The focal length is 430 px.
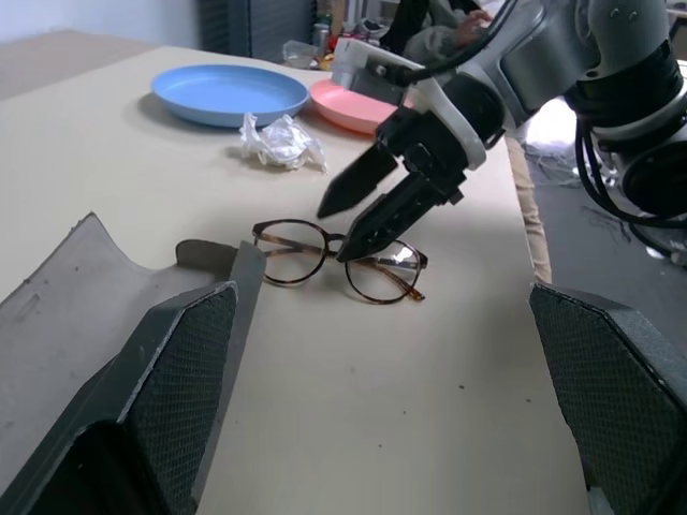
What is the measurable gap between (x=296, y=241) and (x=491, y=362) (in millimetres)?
165

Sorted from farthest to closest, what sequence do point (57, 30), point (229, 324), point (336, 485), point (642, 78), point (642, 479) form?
point (57, 30) → point (642, 78) → point (336, 485) → point (229, 324) → point (642, 479)

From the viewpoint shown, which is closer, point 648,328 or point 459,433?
point 648,328

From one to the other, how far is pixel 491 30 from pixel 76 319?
28.4 centimetres

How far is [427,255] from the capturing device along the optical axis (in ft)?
1.111

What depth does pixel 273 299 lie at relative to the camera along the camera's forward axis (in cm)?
28.0

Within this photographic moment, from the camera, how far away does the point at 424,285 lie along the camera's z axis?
1.017 feet

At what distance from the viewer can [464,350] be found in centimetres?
26.5

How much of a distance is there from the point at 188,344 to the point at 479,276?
0.283 metres

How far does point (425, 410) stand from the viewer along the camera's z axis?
0.745 ft

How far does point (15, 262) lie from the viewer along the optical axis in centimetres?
27.5

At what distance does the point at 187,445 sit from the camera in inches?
2.81

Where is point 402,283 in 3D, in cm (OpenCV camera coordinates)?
(4.0, 1.8, 30.6)

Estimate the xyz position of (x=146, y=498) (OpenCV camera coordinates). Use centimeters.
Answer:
(-2.9, 3.5, 6.2)

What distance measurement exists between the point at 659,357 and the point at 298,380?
7.49 inches

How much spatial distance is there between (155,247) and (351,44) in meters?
0.192

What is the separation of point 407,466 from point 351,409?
3.9 centimetres

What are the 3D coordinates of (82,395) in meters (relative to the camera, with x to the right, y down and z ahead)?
(-0.038, 0.020, 0.061)

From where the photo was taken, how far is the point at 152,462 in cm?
6.1

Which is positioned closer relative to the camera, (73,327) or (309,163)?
(73,327)

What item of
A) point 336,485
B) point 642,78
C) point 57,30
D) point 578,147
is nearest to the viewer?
point 336,485

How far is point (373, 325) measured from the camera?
27.2 cm

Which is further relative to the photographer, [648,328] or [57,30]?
[57,30]
